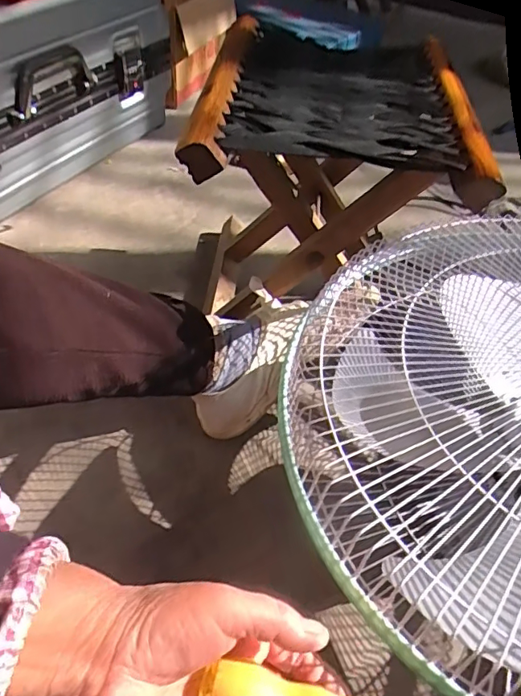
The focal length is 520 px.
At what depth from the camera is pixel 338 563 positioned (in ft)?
1.034

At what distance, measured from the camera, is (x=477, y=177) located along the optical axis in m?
0.408

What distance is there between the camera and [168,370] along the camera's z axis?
506 mm

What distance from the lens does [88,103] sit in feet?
2.946

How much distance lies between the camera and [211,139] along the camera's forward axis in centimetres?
42.2

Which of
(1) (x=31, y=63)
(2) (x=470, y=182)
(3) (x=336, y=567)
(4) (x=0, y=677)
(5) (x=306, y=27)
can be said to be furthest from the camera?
(5) (x=306, y=27)

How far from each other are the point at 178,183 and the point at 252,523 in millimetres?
689

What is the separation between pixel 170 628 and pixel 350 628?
28.6 centimetres

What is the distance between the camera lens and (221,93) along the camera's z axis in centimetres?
47.8

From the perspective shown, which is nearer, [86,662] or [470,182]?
[86,662]

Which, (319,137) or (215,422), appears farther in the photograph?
(215,422)

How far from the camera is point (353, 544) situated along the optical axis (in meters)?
0.379

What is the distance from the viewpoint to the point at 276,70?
523 millimetres

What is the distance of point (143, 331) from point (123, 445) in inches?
6.74

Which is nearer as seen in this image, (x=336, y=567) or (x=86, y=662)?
(x=86, y=662)

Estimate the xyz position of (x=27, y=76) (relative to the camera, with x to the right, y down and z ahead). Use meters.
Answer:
(-0.339, -0.395, 0.759)

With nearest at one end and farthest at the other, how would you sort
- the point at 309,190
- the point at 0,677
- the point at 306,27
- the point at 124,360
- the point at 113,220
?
1. the point at 0,677
2. the point at 124,360
3. the point at 309,190
4. the point at 113,220
5. the point at 306,27

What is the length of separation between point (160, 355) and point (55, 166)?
561mm

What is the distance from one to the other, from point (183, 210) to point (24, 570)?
0.750 metres

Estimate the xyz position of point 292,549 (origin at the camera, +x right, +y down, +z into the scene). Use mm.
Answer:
(31, 197, 515)

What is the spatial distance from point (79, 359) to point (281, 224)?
1.307ft

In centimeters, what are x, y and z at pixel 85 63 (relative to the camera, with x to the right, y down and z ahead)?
(-28.4, -46.1, 84.5)

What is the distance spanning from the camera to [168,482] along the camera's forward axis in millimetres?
557
